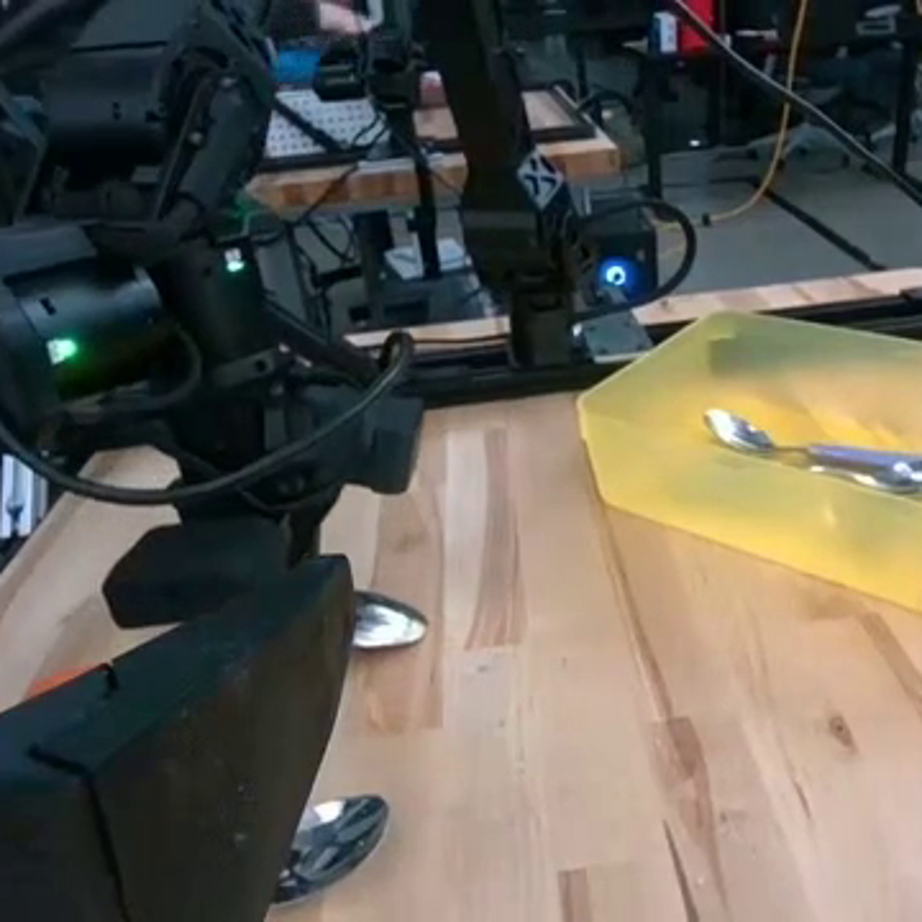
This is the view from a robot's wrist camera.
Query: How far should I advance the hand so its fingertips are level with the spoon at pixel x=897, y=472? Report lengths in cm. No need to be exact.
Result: 37 centimeters
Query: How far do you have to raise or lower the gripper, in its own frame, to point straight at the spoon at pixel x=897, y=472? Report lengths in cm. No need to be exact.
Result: 13 centimeters down
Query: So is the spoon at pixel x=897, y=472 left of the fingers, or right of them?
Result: Right
